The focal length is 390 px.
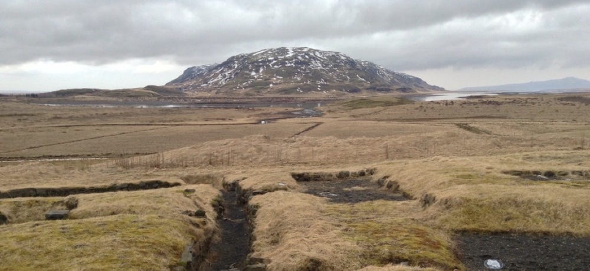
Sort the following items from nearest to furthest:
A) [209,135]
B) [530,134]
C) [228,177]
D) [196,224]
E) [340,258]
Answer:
1. [340,258]
2. [196,224]
3. [228,177]
4. [530,134]
5. [209,135]

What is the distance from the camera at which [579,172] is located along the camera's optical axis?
28.7m

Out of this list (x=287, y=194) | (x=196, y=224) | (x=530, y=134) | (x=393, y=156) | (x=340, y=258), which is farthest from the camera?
(x=530, y=134)

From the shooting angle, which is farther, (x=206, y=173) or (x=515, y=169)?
(x=206, y=173)

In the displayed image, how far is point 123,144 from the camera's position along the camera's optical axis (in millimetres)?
65438

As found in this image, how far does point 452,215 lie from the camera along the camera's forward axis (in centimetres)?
2053

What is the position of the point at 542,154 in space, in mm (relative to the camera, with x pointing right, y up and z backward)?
(24317, -1826, -37938)

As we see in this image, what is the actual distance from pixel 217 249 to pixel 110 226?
5754mm

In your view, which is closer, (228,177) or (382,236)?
(382,236)

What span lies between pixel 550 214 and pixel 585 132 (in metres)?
45.0

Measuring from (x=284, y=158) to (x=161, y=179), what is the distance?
59.5 ft

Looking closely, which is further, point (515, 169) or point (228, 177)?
point (228, 177)

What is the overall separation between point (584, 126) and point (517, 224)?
55.5 metres

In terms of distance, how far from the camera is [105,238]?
55.2 ft

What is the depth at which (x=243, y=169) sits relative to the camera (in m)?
43.8

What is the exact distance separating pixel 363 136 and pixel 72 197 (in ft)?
161

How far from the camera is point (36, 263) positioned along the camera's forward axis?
14242mm

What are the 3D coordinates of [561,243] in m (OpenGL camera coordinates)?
(11.74, -4.76, -16.98)

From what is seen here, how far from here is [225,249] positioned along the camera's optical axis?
2167cm

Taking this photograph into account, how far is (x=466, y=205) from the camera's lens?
21.0 m

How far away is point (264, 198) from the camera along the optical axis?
2723 cm

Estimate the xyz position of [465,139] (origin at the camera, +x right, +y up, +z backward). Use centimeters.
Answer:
(2322, -52, -5250)

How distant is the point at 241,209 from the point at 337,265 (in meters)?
17.2
